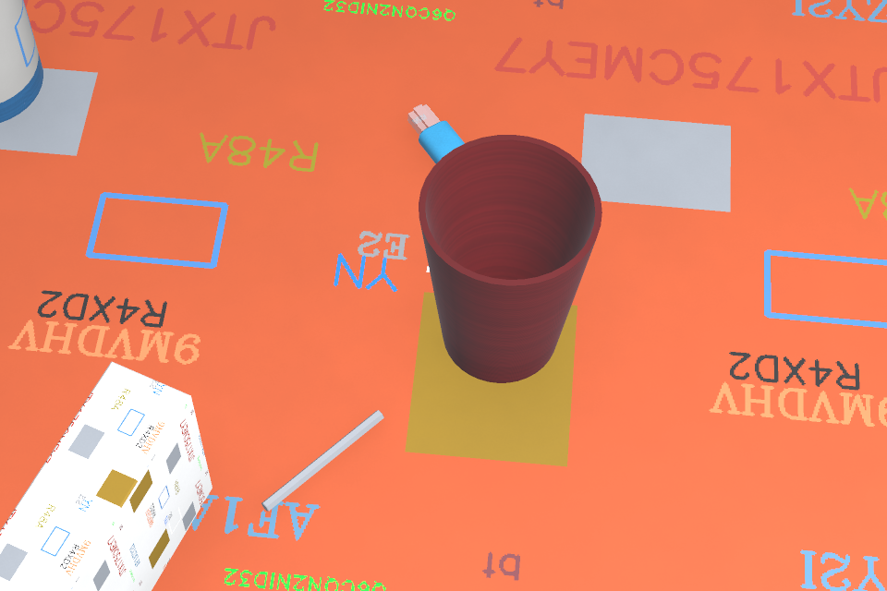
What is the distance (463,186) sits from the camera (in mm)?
781

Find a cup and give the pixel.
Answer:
(506,235)

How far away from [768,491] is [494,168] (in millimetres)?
196

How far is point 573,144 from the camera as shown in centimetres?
89.8

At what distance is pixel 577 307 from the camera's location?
84.6cm

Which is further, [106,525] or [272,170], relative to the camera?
[272,170]

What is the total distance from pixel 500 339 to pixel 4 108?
0.30 metres

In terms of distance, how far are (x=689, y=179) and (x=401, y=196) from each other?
0.15 meters

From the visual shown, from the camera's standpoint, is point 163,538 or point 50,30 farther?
point 50,30

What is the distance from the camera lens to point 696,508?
2.591 feet

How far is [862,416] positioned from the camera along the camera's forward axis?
2.678 ft

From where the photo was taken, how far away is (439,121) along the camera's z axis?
0.89 metres

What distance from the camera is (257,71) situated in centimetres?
92.1

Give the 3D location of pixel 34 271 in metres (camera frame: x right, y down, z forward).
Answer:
(-0.203, -0.012, 0.853)

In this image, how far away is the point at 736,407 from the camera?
2.682ft

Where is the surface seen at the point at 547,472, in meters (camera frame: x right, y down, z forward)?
(0.048, 0.082, 0.798)

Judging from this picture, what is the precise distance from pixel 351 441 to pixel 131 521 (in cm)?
13.1

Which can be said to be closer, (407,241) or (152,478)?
(152,478)
